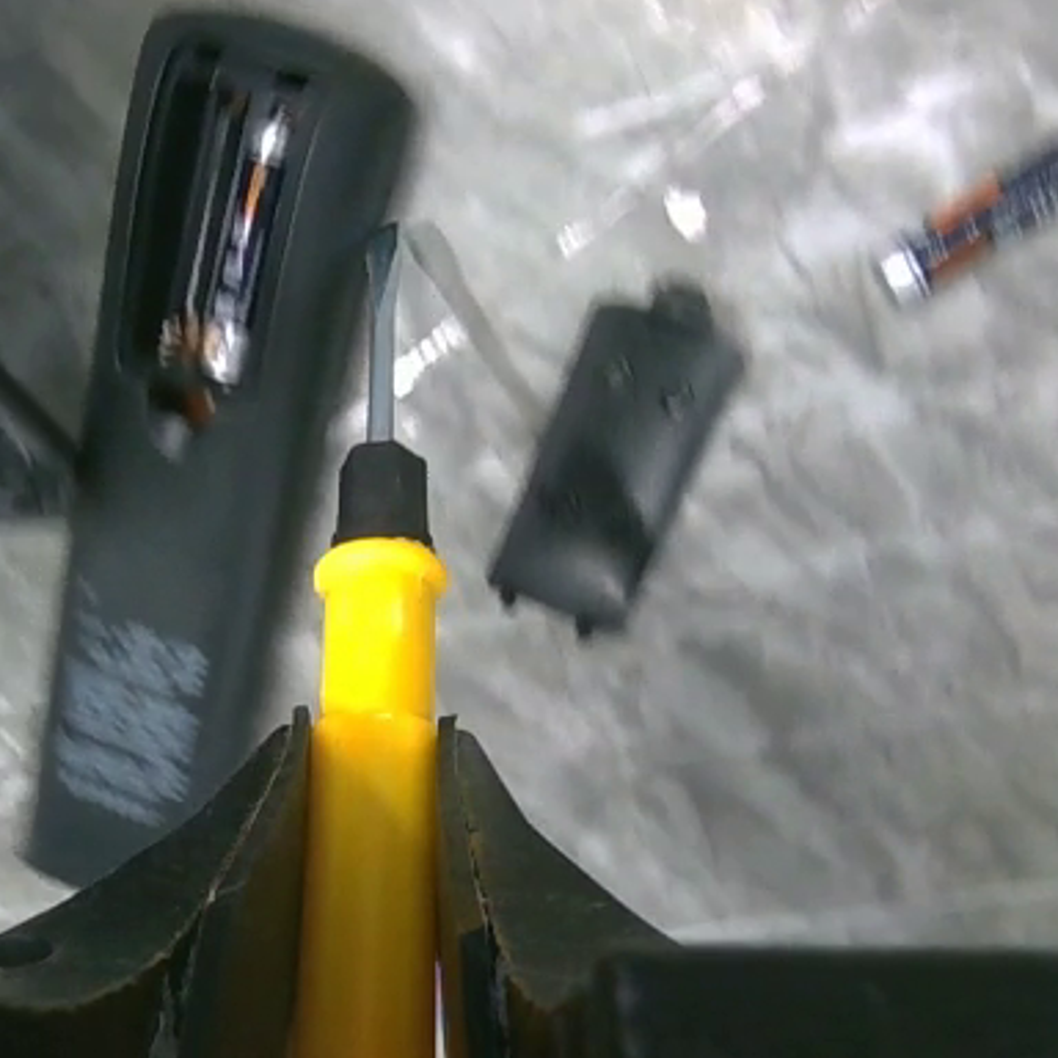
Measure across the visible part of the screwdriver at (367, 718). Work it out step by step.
Actual span ≈ 1.5 cm
Edges: (317, 718), (433, 720)
Span in the image = sqrt((433 - 317)^2 + (720 - 718)^2) = 116 px
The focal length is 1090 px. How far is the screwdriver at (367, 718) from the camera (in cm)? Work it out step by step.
Depth = focal length * actual span / span in the image = 1090 * 1.5 / 116 = 14.1 cm
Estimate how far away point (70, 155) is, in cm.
20.5
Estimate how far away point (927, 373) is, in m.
0.18
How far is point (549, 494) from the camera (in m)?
0.20
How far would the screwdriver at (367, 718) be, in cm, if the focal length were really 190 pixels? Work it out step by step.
Depth = focal length * actual span / span in the image = 190 * 1.5 / 116 = 2.5 cm
